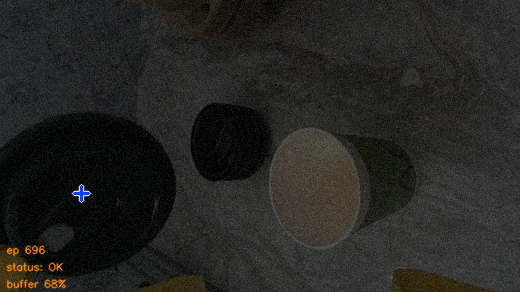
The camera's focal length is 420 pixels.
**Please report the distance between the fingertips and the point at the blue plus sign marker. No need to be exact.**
The gap is 0.14 metres.

